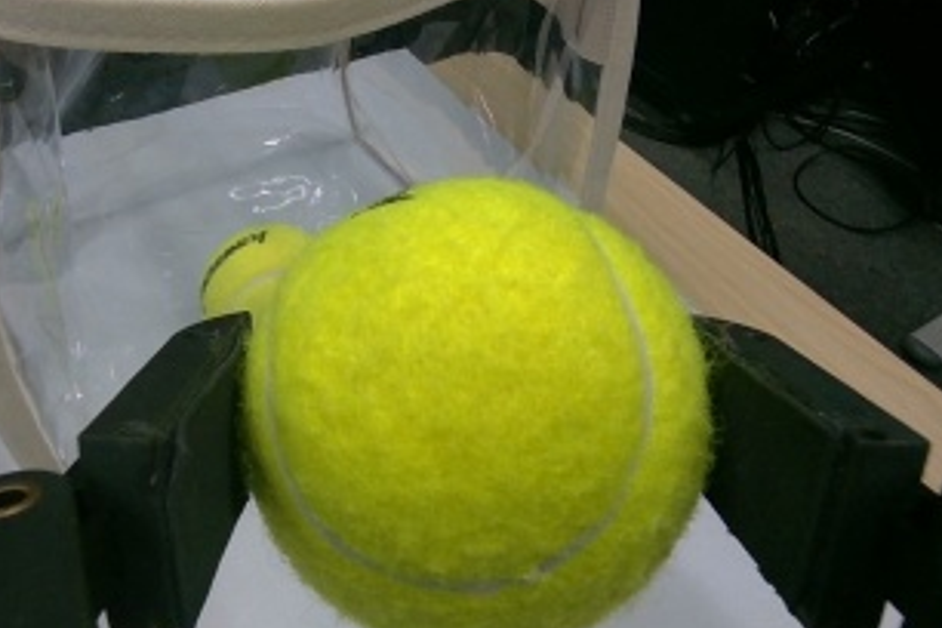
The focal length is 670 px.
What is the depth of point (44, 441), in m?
0.205
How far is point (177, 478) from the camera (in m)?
0.066
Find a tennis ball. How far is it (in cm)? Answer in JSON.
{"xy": [478, 420], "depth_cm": 5.8}
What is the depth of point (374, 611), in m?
0.068
